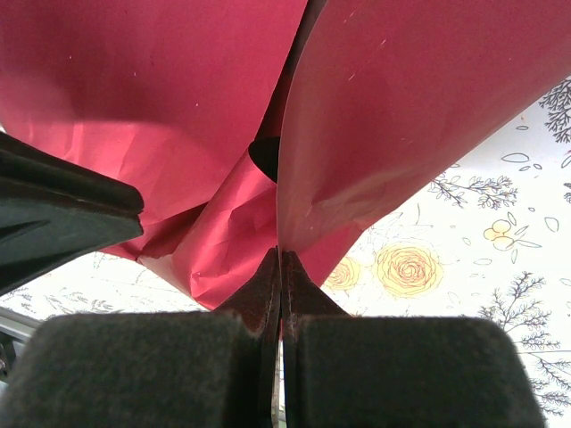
[request] How far is point (x=153, y=362) from where the picture was taken? Report lengths in cm. No need to be exact. Digits only.
[reply] 3
[request] Camera-to-point (x=500, y=198) range? Report lengths in cm. No need to be exact. Digits only.
[reply] 17
[request] distance from camera to point (x=499, y=132)? Report lengths in cm. No need to be exact. Digits only.
[reply] 16
[request] What's the camera depth reading for point (x=529, y=21)? Report lengths in cm. No need to be exact. Digits only.
[reply] 14
[request] Which is the more distant of point (x=36, y=161) and point (x=372, y=141)?
[reply] point (x=372, y=141)
[request] please estimate depth for point (x=550, y=159)
Report lengths in cm. No need to be exact. Digits only.
[reply] 16
[request] Could you work out the distance between point (x=36, y=161) and point (x=153, y=362)? Report lengths in cm. No need to be exact. Digits only.
[reply] 14
[request] Measure the straight-line distance from point (x=529, y=21) to point (x=500, y=198). Report lengths in cm. No need to be exact. Digits only.
[reply] 8
